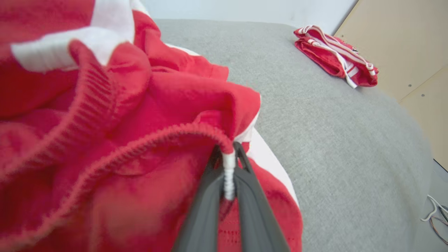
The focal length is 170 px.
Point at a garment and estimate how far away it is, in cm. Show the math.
Pixel: (331, 53)
Endpoints: (293, 32), (377, 81)
Size in the image = sqrt((377 - 293)^2 + (81 - 32)^2) = 97 px
True size: about 17.7 cm
Depth = focal length * true size / size in the image = 170 * 17.7 / 97 = 31.0 cm
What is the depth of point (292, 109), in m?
0.19
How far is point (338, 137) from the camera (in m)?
0.18
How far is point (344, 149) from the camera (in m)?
0.17
